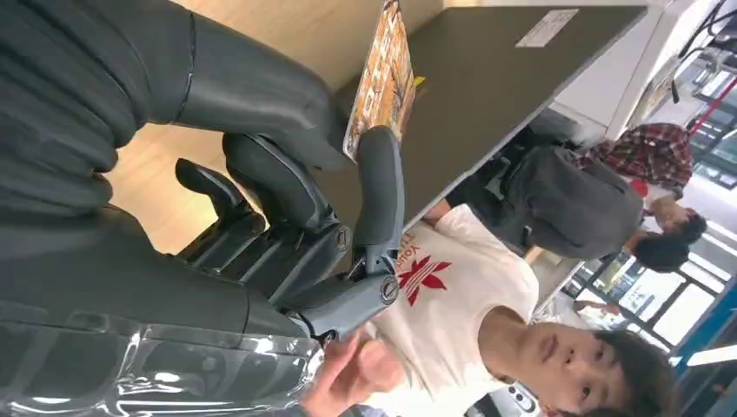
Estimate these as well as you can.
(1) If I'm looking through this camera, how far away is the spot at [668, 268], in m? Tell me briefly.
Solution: About 1.79 meters.
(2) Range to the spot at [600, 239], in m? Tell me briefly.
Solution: Looks like 1.73 meters.
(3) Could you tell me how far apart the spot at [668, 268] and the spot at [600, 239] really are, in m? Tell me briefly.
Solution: Close to 0.41 meters.
